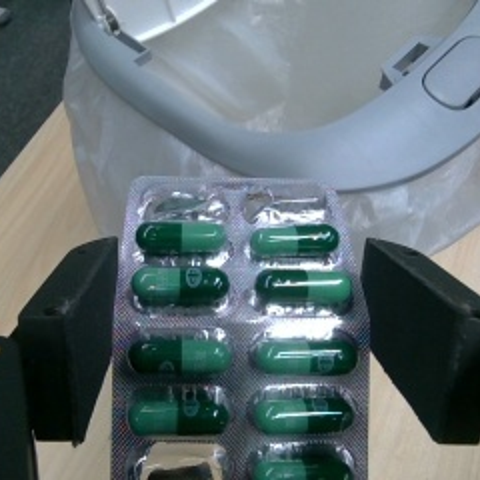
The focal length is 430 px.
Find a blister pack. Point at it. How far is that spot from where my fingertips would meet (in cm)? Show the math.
Where the fingertips would meet: at (241, 265), depth ≈ 11.2 cm
Blister pack: at (241, 325), depth ≈ 8.1 cm
Ahead = object depth - fingertip depth = 8.1 - 11.2 = -3.1 cm
Right of the fingertips ≈ -0.3 cm
Down from the fingertips ≈ 0.9 cm
Straight-line distance = sqrt(ahead^2 + right^2 + down^2) = sqrt((-3.1)^2 + (-0.3)^2 + 0.9^2) = 3.2 cm
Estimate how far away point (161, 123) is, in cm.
18.2
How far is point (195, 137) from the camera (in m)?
0.174
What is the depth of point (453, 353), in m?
0.068
